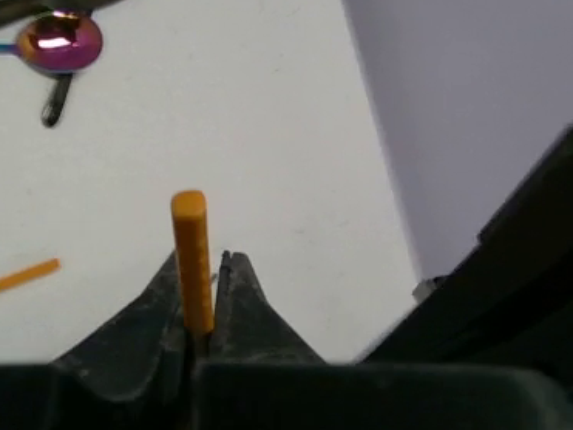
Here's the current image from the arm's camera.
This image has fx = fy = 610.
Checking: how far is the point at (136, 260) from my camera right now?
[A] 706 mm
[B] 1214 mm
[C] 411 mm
C
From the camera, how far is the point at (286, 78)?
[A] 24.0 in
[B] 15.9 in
A
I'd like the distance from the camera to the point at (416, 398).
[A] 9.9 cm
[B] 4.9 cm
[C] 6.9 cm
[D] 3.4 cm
D
